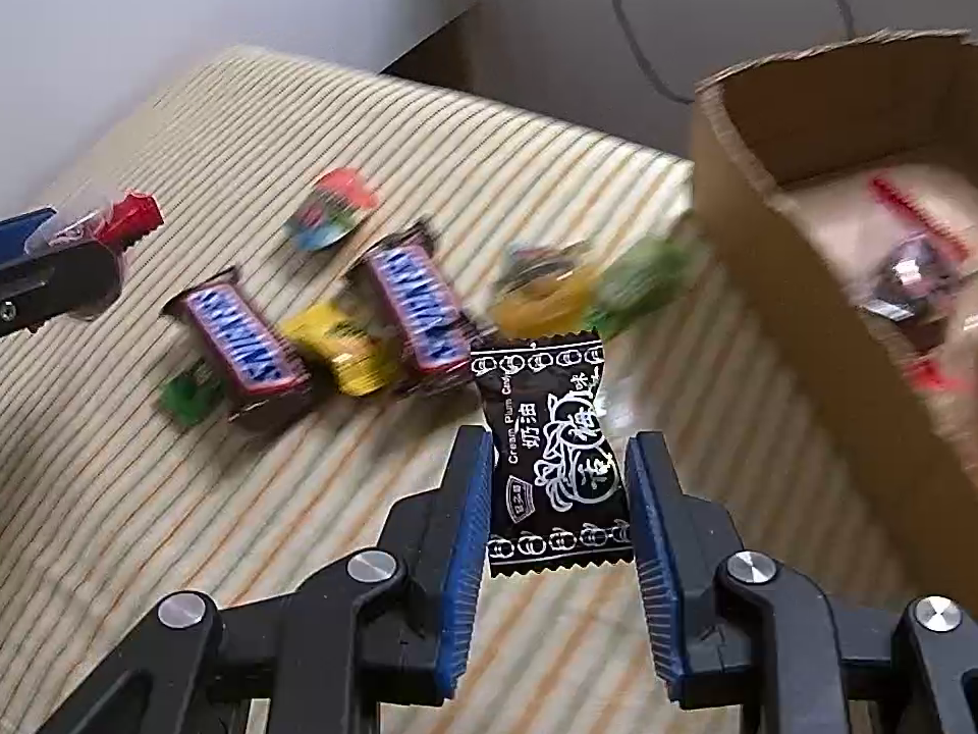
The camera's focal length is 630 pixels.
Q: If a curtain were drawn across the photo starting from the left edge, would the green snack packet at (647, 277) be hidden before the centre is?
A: No.
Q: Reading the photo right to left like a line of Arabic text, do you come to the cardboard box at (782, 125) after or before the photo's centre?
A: Before.
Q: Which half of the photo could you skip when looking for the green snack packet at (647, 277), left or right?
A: Left.
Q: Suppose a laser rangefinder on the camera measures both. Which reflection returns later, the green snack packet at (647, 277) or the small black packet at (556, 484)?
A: The green snack packet.
